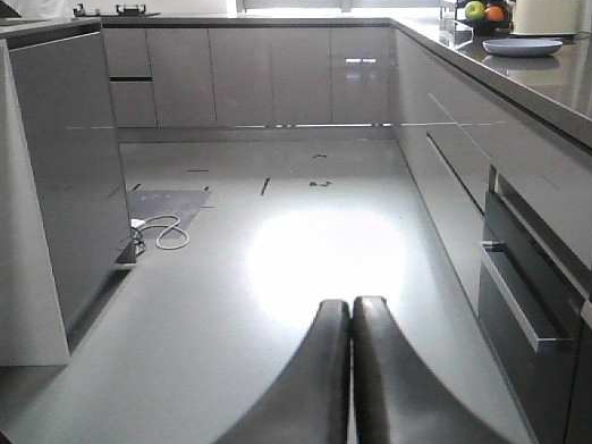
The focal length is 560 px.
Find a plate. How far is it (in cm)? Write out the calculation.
Position in the image: (522, 45)
Edges: (483, 48), (559, 48)
Size in pixels = 559 - 483 = 76 px
Physical size ~ 21.1 cm
Depth = focal length * physical size / size in pixels = 560 * 21.1 / 76 = 155.5 cm
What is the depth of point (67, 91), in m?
1.658
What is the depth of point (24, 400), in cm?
146.8
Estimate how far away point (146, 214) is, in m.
2.687
